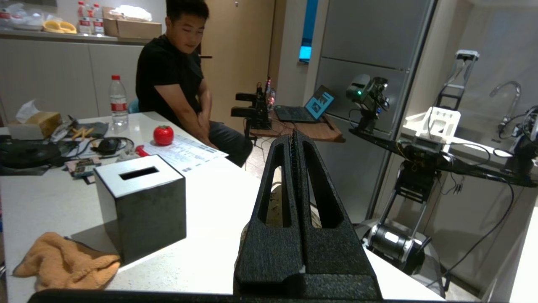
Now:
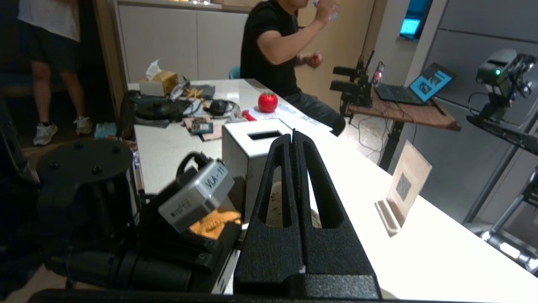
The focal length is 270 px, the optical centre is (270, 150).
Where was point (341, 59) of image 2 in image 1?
[248, 83]
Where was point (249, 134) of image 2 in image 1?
[121, 174]
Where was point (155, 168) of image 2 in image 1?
[23, 223]
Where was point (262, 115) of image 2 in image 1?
[158, 149]
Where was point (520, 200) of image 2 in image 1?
[394, 194]
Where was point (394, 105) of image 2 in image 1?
[291, 125]
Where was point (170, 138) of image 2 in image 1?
[47, 185]
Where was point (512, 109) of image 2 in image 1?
[380, 120]
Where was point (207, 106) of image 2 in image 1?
[96, 145]
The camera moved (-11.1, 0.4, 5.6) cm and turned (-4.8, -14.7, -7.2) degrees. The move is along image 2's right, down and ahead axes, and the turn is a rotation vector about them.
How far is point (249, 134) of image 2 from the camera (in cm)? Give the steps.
Same point in image 1: (121, 174)
Lens distortion: small
With the camera's turn undone = (121, 174) rotated by (4.8, 14.7, 7.2) degrees = (201, 137)
Disparity in x = 201 - 249 = -48 px
Pixels from centre = 201 - 270 = -69 px
Depth = (focal length * move right - pixels from centre * move ahead) / disparity = (270 * (-11.1) - (-69) * 5.6) / (-48) = (-2997 - (-386.4)) / (-48) = -2610.6 / (-48) = 54.4 cm
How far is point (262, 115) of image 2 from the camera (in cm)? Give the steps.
Same point in image 1: (158, 149)
Lens distortion: small
With the camera's turn undone = (158, 149) rotated by (4.8, 14.7, 7.2) degrees = (235, 118)
Disparity in x = 235 - 262 = -27 px
Pixels from centre = 235 - 270 = -35 px
Depth = (focal length * move right - pixels from centre * move ahead) / disparity = (270 * (-11.1) - (-35) * 5.6) / (-27) = (-2997 - (-196)) / (-27) = -2801 / (-27) = 103.7 cm
